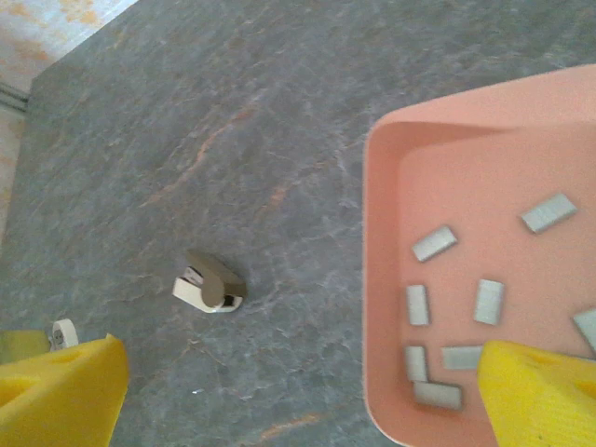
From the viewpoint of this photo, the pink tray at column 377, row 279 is two hundred twelve millimetres away.
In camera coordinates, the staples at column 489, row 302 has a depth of two hundred two millimetres.
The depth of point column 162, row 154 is four hundred three millimetres.
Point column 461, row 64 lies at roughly two hundred forty-six millimetres from the camera.
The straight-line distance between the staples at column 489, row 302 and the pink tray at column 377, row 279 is sixty-two millimetres.
